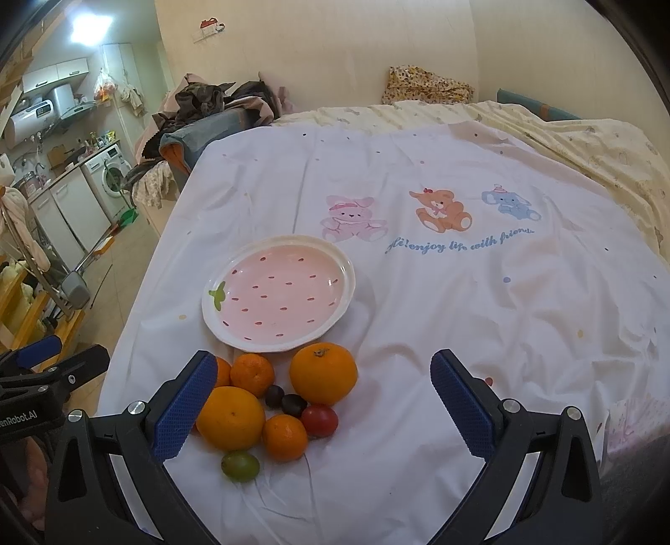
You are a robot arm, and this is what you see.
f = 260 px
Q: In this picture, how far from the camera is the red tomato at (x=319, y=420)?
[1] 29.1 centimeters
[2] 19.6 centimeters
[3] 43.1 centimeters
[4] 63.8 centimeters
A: 2
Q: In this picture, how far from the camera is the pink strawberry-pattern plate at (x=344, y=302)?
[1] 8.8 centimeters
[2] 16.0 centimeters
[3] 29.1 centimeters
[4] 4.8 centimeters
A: 3
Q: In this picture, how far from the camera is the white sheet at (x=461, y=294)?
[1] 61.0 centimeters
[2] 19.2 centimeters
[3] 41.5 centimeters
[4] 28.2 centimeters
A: 4
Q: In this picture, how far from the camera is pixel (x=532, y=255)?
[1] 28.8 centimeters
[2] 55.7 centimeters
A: 1
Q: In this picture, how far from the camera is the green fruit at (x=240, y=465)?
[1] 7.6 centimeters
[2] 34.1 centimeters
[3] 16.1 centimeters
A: 3
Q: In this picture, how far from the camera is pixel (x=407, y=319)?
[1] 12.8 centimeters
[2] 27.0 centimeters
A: 2
